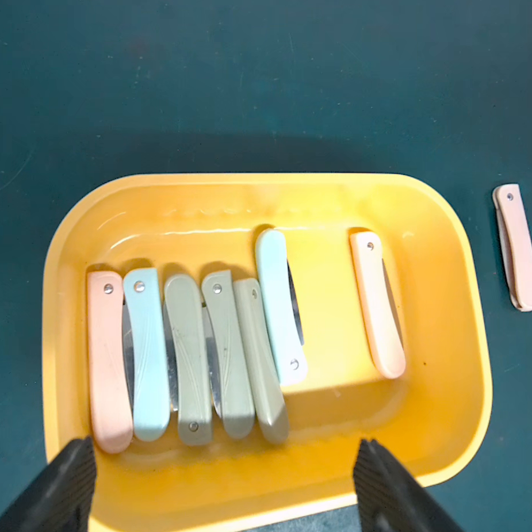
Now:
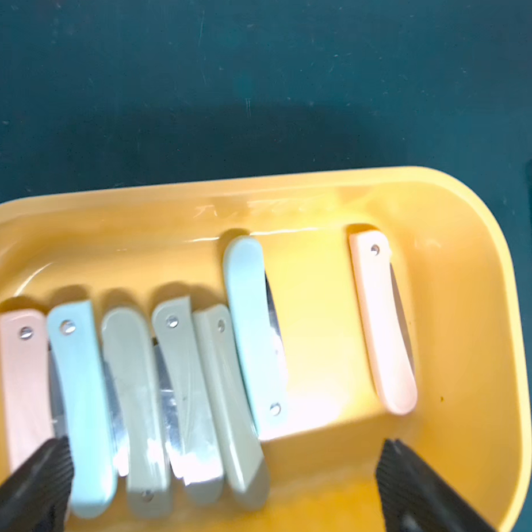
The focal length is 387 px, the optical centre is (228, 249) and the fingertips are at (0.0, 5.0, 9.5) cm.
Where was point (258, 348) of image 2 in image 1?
[281, 313]
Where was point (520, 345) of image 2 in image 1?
[480, 317]
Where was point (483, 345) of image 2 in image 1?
[454, 313]
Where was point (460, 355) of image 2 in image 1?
[437, 325]
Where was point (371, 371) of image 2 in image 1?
[369, 343]
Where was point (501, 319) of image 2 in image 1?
[465, 297]
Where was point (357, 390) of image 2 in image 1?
[358, 358]
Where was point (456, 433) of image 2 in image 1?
[435, 389]
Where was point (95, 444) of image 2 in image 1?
[155, 380]
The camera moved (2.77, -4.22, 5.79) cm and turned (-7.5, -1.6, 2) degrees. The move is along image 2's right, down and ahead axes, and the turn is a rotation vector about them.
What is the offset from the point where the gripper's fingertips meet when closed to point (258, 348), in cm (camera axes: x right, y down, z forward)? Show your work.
In image 1: (281, 313)
Lens distortion: small
Corrected for the turn = (281, 313) rotated by (7.5, 1.6, -2) degrees = (293, 260)
Parallax in y = 260 - 348 = -88 px
Pixels from centre = 260 - 249 = 11 px
Depth = (focal length · move down - pixels from centre · move ahead) / parallax = (387 · (-4.22) - 11 · 5.79) / (-88) = (-1633.14 - 63.69) / (-88) = -1696.83 / (-88) = 19.3 cm
Right of the camera ≈ 1.5 cm
Down from the camera ≈ 4.6 cm
From the fingertips = (right, down, depth) - fingertips = (1.5, 4.6, 19.3) - (0.0, 5.0, 9.5) = (1.5, -0.4, 9.8) cm
Is that point where the fingertips would close? no
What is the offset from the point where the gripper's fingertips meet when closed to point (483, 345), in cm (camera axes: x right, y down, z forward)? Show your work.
In image 1: (454, 313)
Lens distortion: small
Corrected for the turn = (454, 313) rotated by (7.5, 1.6, -2) degrees = (467, 254)
Parallax in y = 254 - 345 = -91 px
Pixels from centre = 254 - 249 = 5 px
Depth = (focal length · move down - pixels from centre · move ahead) / parallax = (387 · (-4.22) - 5 · 5.79) / (-91) = (-1633.14 - 28.95) / (-91) = -1662.09 / (-91) = 18.3 cm
Right of the camera ≈ 12.2 cm
Down from the camera ≈ 4.2 cm
From the fingertips = (right, down, depth) - fingertips = (12.2, 4.2, 18.3) - (0.0, 5.0, 9.5) = (12.2, -0.8, 8.8) cm
Is that point where the fingertips would close? no
